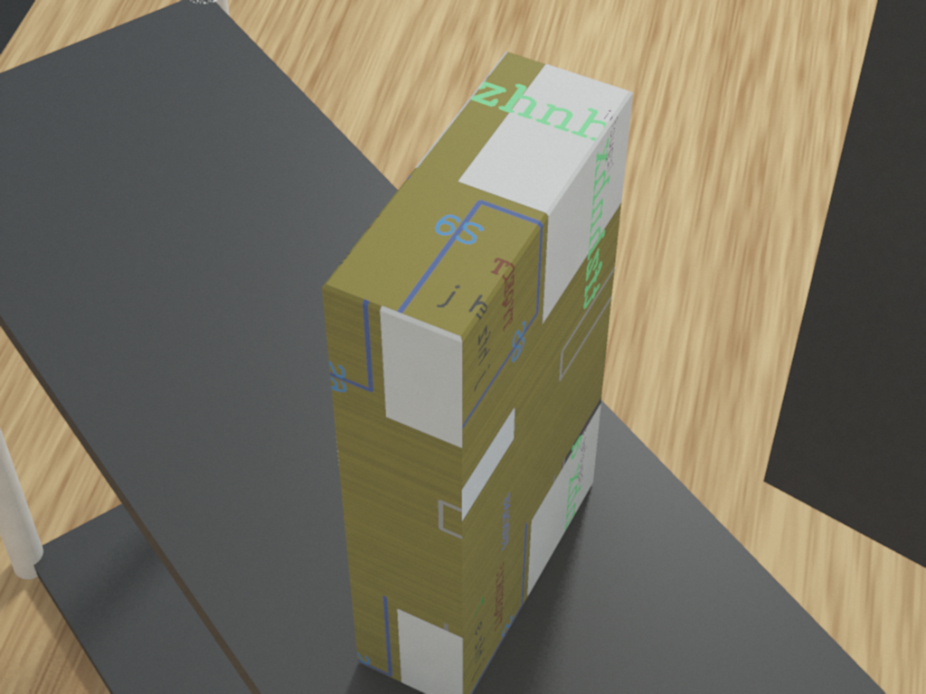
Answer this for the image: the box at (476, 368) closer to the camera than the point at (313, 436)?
Yes
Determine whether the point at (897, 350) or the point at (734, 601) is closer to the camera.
That's the point at (734, 601).
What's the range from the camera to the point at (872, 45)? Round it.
It's roughly 24 in from the lens.
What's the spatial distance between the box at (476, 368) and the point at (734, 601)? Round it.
Just about 7 in.
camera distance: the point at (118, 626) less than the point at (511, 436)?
No
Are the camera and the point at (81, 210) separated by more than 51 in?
No
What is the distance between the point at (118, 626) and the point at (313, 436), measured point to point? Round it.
Just about 14 in.
